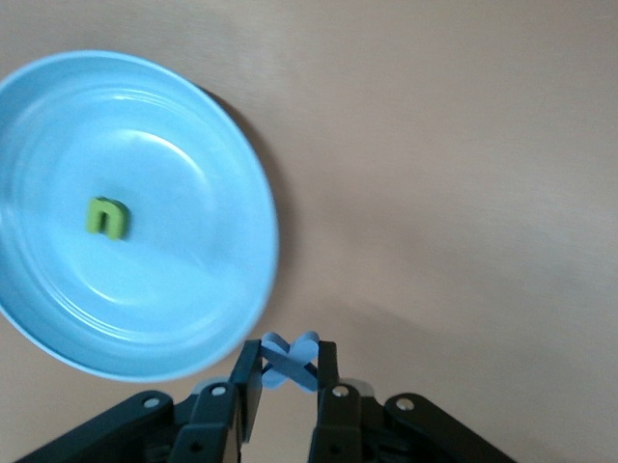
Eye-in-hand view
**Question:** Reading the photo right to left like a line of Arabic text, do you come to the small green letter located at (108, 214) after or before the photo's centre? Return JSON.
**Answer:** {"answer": "after"}

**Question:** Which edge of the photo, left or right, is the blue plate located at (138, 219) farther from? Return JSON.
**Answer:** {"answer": "right"}

